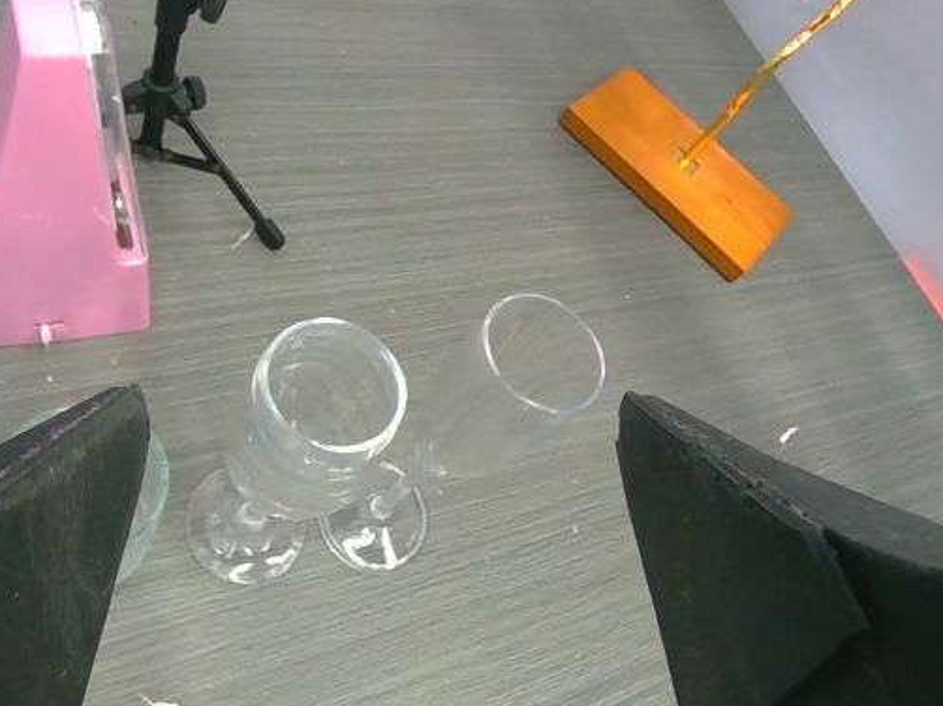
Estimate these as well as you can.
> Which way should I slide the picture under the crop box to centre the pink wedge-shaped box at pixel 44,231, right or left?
Right
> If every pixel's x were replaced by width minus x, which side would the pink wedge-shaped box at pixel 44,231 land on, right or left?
Right
